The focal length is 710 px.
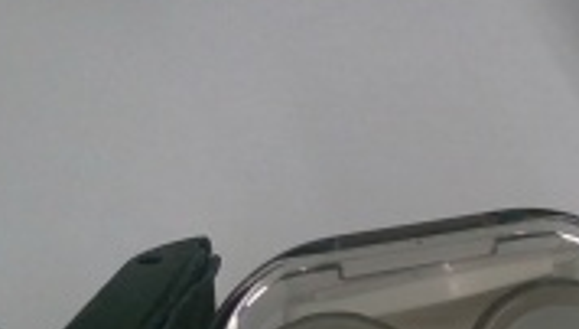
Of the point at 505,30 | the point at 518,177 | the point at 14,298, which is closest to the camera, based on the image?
the point at 14,298

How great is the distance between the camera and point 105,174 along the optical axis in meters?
0.17

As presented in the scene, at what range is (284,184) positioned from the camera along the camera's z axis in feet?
0.55

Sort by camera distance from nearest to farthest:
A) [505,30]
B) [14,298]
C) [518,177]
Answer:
[14,298]
[518,177]
[505,30]

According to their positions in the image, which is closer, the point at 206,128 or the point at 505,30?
the point at 206,128

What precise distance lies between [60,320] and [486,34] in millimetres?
137

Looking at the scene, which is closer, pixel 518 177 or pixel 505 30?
pixel 518 177

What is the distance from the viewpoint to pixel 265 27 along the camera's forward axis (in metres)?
0.20

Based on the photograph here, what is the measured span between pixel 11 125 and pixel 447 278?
0.13 m

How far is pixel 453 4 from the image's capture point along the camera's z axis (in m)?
0.21

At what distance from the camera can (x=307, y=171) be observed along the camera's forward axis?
0.556 ft

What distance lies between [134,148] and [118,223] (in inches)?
0.83

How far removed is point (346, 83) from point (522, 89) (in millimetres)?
48

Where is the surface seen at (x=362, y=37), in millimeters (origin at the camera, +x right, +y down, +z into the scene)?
(21, -35, 200)

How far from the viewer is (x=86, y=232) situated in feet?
0.51

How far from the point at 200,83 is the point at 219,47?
0.01 meters

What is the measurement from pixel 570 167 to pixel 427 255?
4.31 inches

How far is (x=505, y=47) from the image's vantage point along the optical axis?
201mm

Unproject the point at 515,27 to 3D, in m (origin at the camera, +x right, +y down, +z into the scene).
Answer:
(0.067, -0.040, 0.206)

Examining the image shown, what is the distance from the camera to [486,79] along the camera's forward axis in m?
0.19

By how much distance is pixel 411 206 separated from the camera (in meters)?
0.16

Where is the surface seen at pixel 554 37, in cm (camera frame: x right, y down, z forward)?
(7.8, -3.8, 20.5)
